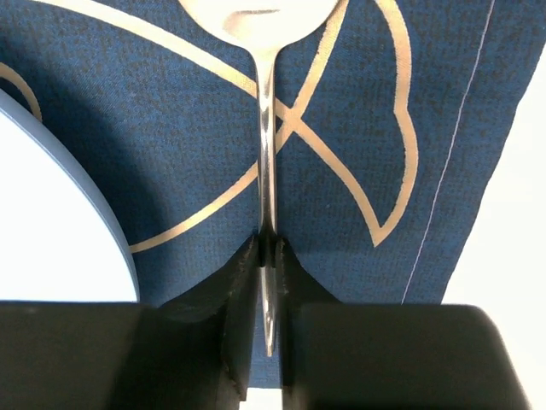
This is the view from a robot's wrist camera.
(1) Measure the gap from the fingertips to the spoon @ [266, 128]. Tell me briefly.
Solution: Roughly 5.7 cm.
(2) What forward distance along the tool axis separates the fingertips from the placemat @ [358, 102]? Tell me briefly.
Solution: 1.6 cm.
(3) Tell me the sideways distance I'd have to cover to line up with the placemat @ [358, 102]. Tell me briefly.
Solution: From here, 3.2 cm to the right.
